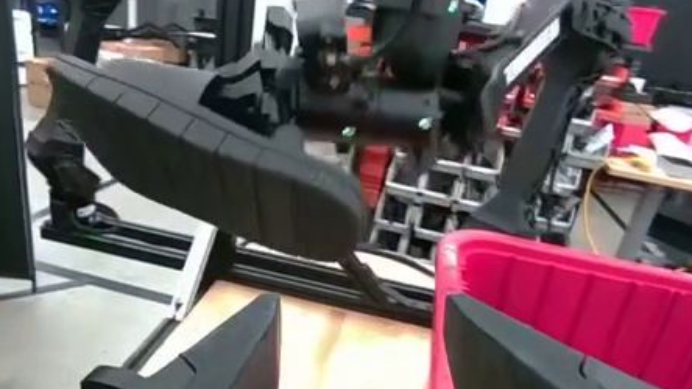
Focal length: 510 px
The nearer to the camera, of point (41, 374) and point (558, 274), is point (558, 274).
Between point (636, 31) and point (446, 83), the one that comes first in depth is point (446, 83).
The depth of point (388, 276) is 2.4ft.
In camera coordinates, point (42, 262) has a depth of 6.8ft.
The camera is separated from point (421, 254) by 7.7ft.
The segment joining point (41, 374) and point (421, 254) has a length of 5.2ft.
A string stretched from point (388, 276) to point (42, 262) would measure 6.3ft.
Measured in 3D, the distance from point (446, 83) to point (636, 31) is 6.2ft.
